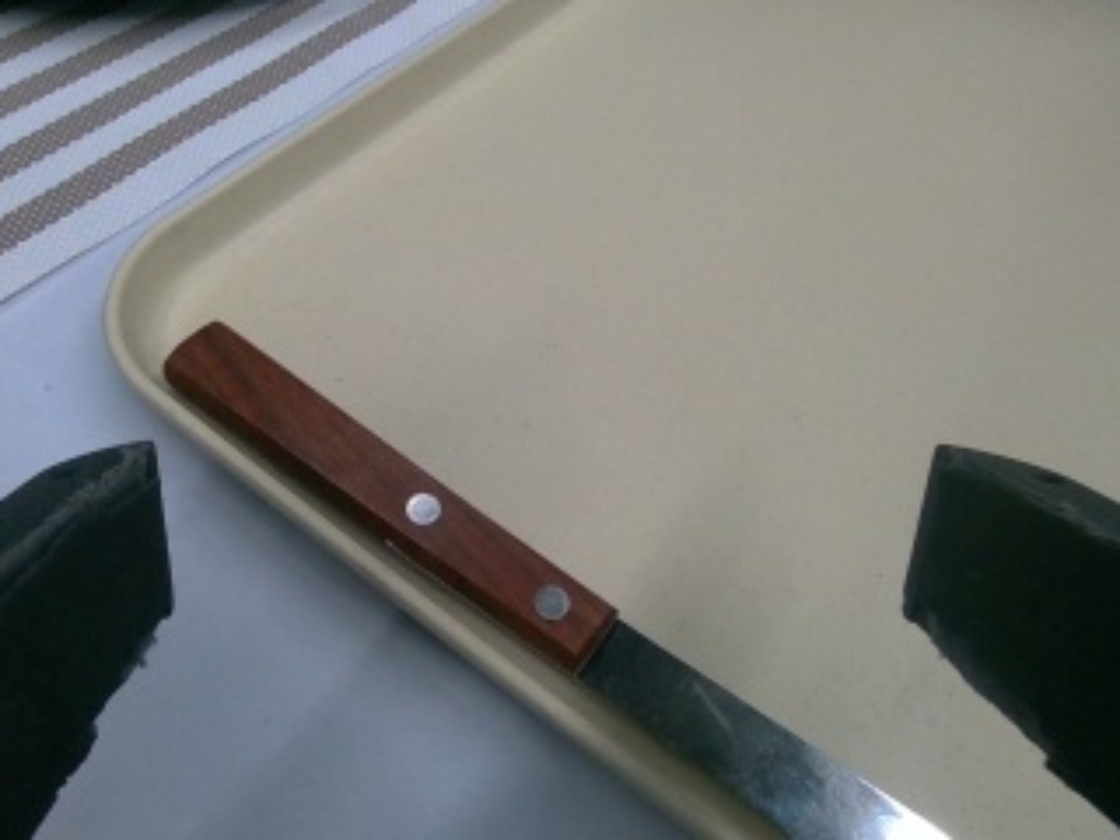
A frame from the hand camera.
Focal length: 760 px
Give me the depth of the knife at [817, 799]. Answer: 11.6 cm
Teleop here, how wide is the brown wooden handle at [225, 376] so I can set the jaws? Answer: 1.4 cm
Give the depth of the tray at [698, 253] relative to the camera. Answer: 19.0 cm
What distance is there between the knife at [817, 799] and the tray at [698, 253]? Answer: 12.4 cm
